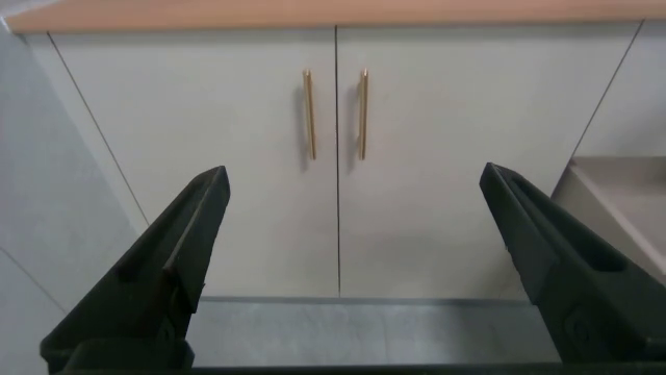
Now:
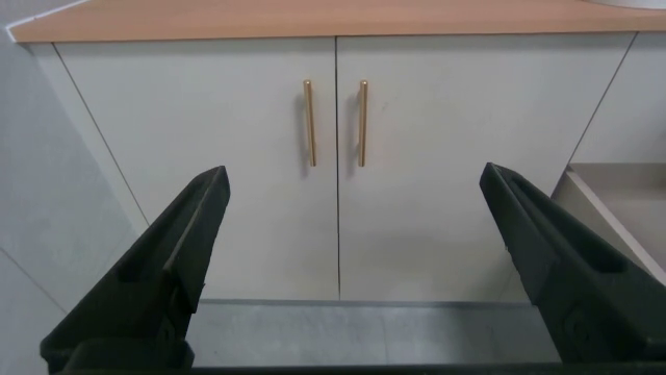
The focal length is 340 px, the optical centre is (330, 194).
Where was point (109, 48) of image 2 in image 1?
[106, 39]
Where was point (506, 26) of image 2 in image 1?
[509, 16]
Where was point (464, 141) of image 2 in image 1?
[466, 134]
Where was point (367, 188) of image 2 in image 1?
[368, 182]
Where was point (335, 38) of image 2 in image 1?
[335, 27]
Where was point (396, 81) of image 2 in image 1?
[398, 73]
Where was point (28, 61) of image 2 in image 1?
[24, 53]
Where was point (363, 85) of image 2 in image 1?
[364, 77]
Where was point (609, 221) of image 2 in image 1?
[613, 215]
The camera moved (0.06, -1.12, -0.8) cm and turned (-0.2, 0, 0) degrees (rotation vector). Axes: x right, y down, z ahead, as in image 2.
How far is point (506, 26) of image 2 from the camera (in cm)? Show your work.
Match in image 1: (509, 16)
Lens distortion: small
Corrected for the turn = (509, 16) rotated by (0.2, 0, 0) degrees = (509, 14)
Disparity in y = 14 - 26 = -12 px
Pixels from centre = 14 - 194 = -180 px
Depth = (focal length * move down - pixels from centre * move ahead) / disparity = (340 * (-1.12) - (-180) * (-0.8)) / (-12) = (-380.8 - 144) / (-12) = -524.8 / (-12) = 43.7 cm
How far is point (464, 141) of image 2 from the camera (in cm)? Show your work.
Match in image 1: (466, 134)
Lens distortion: small
Corrected for the turn = (466, 134) rotated by (0.2, 0, 0) degrees = (466, 133)
Disparity in y = 133 - 141 = -8 px, too small to triangulate
Estimated depth ~ 56.3 cm
